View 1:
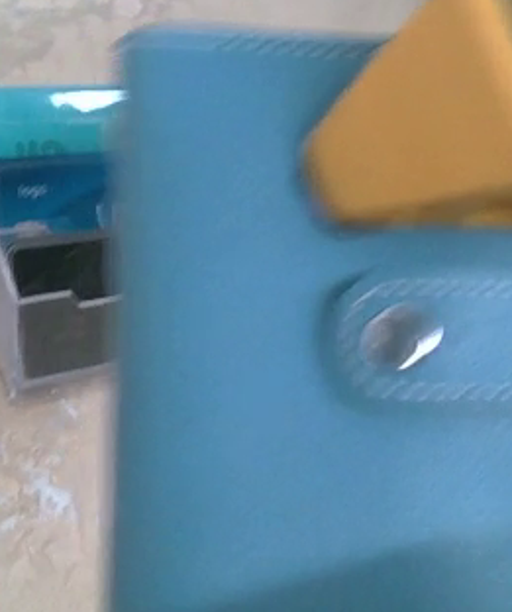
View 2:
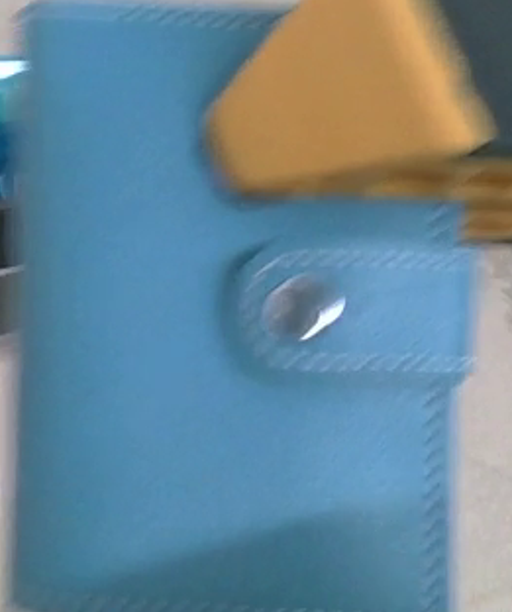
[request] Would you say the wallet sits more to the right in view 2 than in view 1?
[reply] no
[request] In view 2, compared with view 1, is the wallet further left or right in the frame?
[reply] left
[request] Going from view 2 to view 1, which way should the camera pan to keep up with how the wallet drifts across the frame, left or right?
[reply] right
